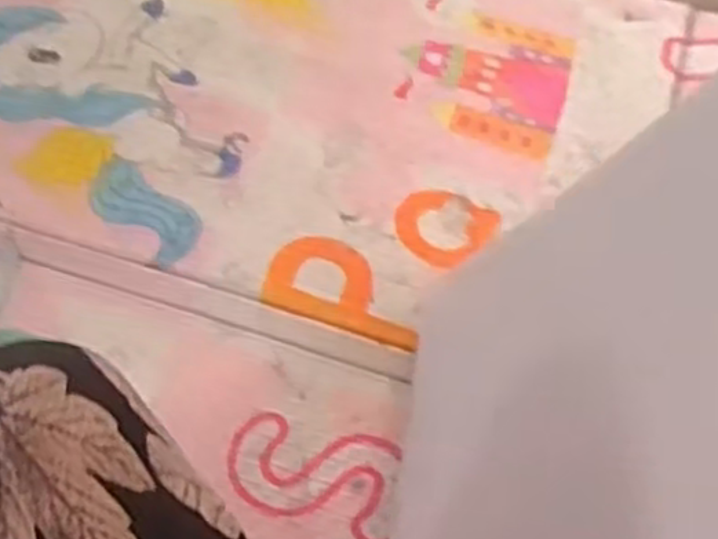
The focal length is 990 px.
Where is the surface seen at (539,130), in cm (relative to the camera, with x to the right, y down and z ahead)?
(14.4, -11.3, 83.2)

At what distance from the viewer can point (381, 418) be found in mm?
715

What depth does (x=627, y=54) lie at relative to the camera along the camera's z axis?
2.856 ft

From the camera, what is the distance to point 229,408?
703 mm

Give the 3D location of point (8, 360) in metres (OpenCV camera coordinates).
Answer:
(-0.136, 0.035, 0.373)

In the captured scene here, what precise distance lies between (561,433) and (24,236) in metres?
0.447

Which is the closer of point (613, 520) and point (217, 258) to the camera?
point (613, 520)

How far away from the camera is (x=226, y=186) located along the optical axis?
2.544 feet

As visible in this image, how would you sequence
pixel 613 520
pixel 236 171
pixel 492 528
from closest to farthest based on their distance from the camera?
1. pixel 613 520
2. pixel 492 528
3. pixel 236 171

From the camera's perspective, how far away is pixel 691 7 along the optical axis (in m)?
0.891

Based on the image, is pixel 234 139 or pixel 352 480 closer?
pixel 352 480

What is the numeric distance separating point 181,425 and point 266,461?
0.065m

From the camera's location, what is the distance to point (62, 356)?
379mm

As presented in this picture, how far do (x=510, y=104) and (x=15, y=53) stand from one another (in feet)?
1.366

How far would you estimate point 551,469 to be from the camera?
0.498 m

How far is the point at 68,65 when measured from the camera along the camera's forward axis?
0.821 metres

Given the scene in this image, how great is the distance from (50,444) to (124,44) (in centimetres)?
55.3

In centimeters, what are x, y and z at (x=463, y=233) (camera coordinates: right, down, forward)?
(7.8, -2.7, 77.5)

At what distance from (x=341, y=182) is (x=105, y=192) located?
186 millimetres

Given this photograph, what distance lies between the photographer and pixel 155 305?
2.402 ft

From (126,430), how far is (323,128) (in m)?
0.464

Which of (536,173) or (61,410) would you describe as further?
(536,173)

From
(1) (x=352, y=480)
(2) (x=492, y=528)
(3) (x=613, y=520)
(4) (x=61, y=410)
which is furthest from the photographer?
(1) (x=352, y=480)
